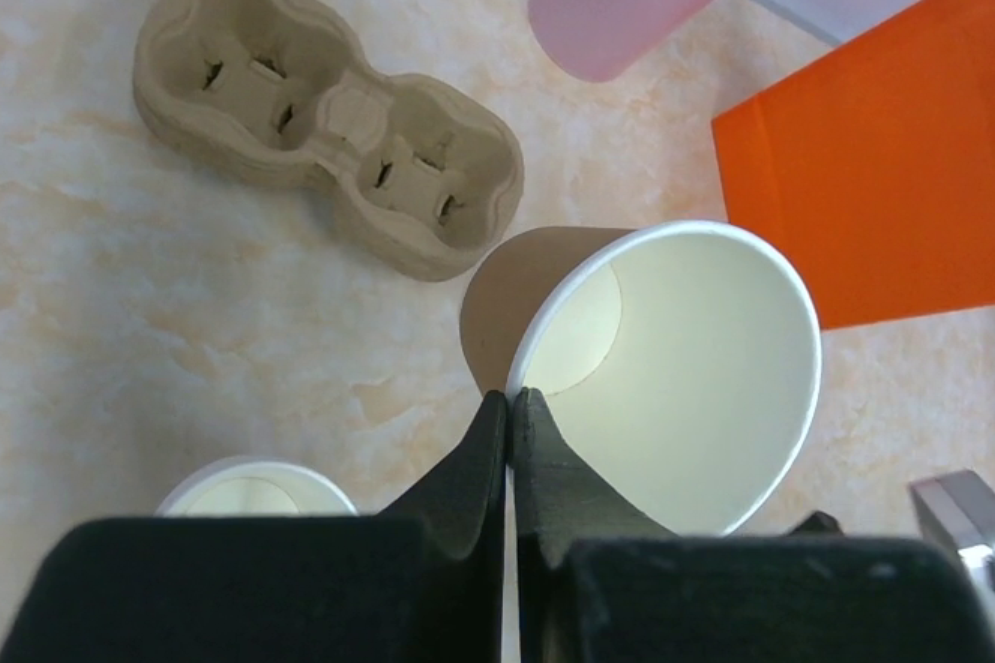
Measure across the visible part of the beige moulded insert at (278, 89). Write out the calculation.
True size ≈ 21.0 cm
Edges: (148, 19), (510, 216)
Size in the image = sqrt((510 - 148)^2 + (216 - 19)^2) = 412 px
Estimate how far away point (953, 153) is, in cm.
42.4
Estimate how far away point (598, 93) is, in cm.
54.7
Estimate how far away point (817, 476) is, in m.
0.601
